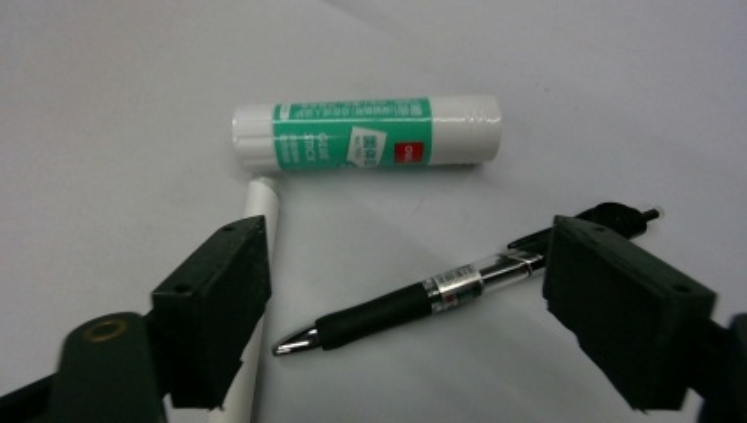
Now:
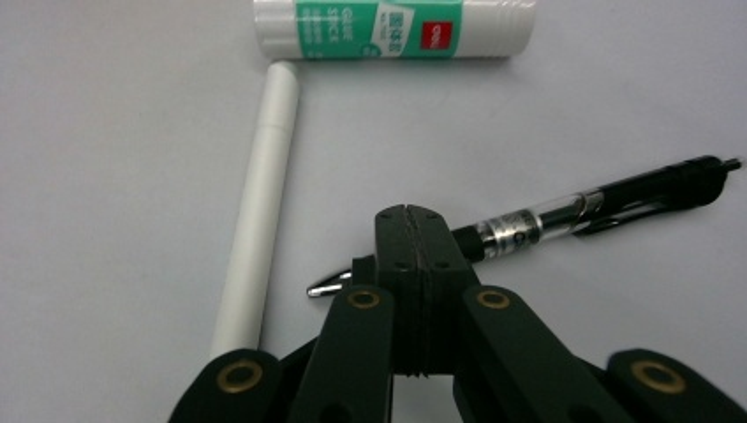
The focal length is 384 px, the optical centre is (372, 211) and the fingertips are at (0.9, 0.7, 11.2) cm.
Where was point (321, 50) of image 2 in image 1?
[299, 166]
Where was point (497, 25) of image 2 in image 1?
[466, 141]
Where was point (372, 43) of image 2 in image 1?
[348, 160]
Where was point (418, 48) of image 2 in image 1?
[393, 162]
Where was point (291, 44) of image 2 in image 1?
[270, 164]
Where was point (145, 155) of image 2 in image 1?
[130, 273]
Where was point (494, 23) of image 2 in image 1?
[463, 140]
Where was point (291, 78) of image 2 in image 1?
[271, 195]
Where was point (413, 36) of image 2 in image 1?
[386, 153]
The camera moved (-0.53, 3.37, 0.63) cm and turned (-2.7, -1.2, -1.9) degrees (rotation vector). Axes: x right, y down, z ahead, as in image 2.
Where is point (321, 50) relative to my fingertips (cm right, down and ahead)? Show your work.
Same point in image 1: (299, 166)
Lens distortion: small
Without the rotation = (299, 166) rotated by (2.7, 1.2, 1.9) degrees = (309, 145)
Shift in y = 145 - 50 = 95 px
Pixels from centre = 145 - 211 = -66 px
Depth = (focal length · move down - pixels from centre · move ahead) / shift = (384 · 3.37 - (-66) · 0.63) / 95 = (1294.08 - (-41.58)) / 95 = 1335.66 / 95 = 14.1 cm
Right of the camera = (x - centre x) · depth / focal length = (321 - 372) · 14.1 / 384 = -1.9 cm
Down from the camera = (y - centre y) · depth / focal length = (50 - 211) · 14.1 / 384 = -5.9 cm
Offset = (right, down, depth) - fingertips = (-1.9, -5.9, 14.1) - (0.9, 0.7, 11.2) = (-2.8, -6.6, 2.9) cm
Between the fingers? no
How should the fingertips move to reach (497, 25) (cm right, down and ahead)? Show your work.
Same point in image 1: (466, 141)
Lens distortion: small
Without the rotation = (466, 141) rotated by (2.7, 1.2, 1.9) degrees = (478, 125)
Shift in y = 125 - 25 = 100 px
Pixels from centre = 125 - 211 = -86 px
Depth = (focal length · move down - pixels from centre · move ahead) / shift = (384 · 3.37 - (-86) · 0.63) / 100 = (1294.08 - (-54.18)) / 100 = 1348.26 / 100 = 13.5 cm
Right of the camera = (x - centre x) · depth / focal length = (497 - 372) · 13.5 / 384 = 4.4 cm
Down from the camera = (y - centre y) · depth / focal length = (25 - 211) · 13.5 / 384 = -6.5 cm
Offset = (right, down, depth) - fingertips = (4.4, -6.5, 13.5) - (0.9, 0.7, 11.2) = (3.5, -7.2, 2.3) cm
Between the fingers? no
